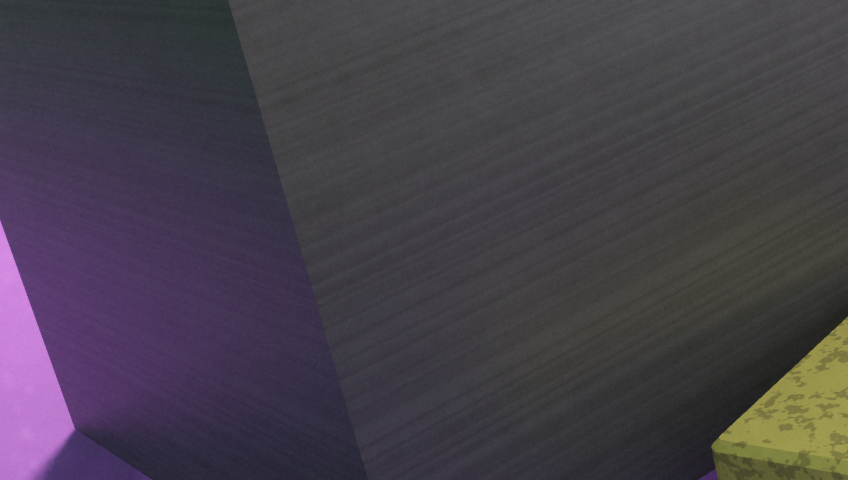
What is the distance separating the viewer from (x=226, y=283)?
1.122ft

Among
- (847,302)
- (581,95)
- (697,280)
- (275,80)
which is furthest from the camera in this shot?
(847,302)

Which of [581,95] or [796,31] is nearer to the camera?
[581,95]

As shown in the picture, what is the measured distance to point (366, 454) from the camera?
319 millimetres

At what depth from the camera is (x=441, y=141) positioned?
31.8 centimetres

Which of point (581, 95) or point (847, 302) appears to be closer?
point (581, 95)

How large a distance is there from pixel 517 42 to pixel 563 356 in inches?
2.80

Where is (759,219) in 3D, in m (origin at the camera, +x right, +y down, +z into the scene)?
(0.081, -0.005, 0.373)

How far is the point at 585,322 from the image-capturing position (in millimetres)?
347

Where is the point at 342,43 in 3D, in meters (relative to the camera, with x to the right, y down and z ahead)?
(-0.016, -0.038, 0.302)

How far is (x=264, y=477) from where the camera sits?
0.371 m

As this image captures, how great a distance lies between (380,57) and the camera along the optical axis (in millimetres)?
307

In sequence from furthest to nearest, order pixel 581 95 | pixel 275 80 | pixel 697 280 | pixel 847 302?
pixel 847 302
pixel 697 280
pixel 581 95
pixel 275 80

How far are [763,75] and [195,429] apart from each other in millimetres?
167

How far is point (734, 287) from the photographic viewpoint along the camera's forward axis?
1.220ft

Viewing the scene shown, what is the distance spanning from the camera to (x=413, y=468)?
326 mm

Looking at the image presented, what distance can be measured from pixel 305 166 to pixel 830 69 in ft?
0.485

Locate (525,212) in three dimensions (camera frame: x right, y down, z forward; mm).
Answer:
(22, -6, 333)

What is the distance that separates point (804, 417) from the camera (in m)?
0.335

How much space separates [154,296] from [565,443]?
0.360ft

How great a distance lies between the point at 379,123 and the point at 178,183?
0.057m

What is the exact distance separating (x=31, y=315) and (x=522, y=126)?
0.341 m
